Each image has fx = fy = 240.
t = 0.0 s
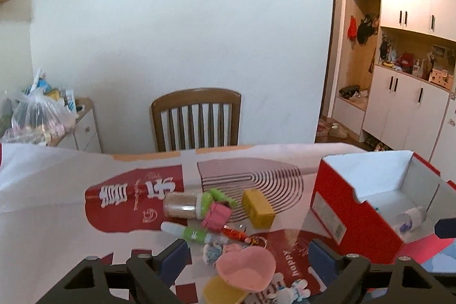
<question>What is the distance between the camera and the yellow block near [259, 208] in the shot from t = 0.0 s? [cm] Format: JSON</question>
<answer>{"result_cm": 39}</answer>
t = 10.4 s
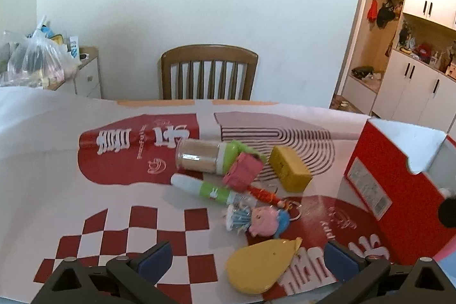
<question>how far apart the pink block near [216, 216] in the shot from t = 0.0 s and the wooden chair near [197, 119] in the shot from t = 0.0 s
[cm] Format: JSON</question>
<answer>{"result_cm": 94}</answer>
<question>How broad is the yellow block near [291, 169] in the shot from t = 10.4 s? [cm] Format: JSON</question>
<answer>{"result_cm": 4}</answer>
